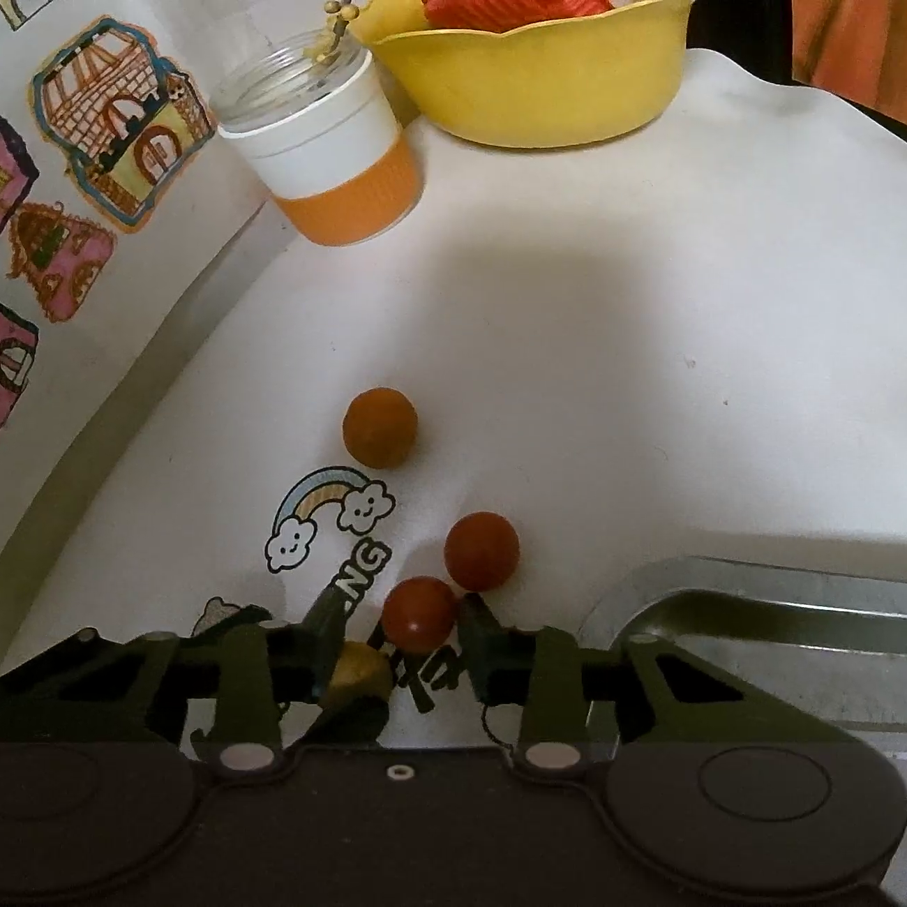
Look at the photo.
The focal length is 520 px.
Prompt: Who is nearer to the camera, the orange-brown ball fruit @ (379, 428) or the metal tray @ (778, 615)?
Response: Should be the metal tray.

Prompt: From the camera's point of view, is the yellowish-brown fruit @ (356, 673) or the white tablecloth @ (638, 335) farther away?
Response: The white tablecloth is the more distant one.

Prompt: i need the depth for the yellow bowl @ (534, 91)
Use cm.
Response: Close to 19.1 centimeters.

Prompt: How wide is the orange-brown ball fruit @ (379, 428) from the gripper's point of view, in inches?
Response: I'd put it at 1.1 inches.

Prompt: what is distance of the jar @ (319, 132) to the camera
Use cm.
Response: Close to 19.6 centimeters.

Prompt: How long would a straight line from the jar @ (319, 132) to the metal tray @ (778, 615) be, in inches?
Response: About 10.2 inches.

